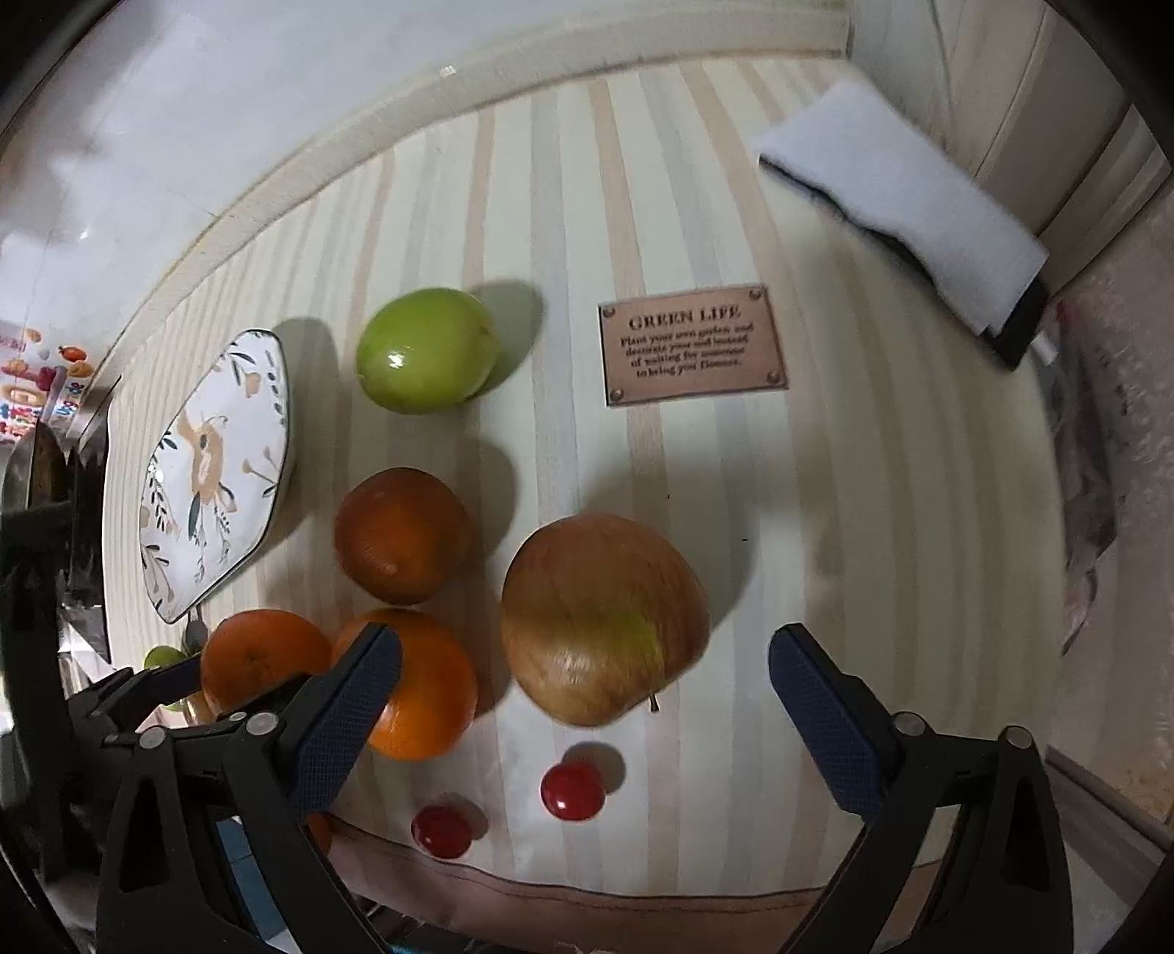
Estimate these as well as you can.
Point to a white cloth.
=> (902, 213)
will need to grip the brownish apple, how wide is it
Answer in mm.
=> Probably around 59 mm.
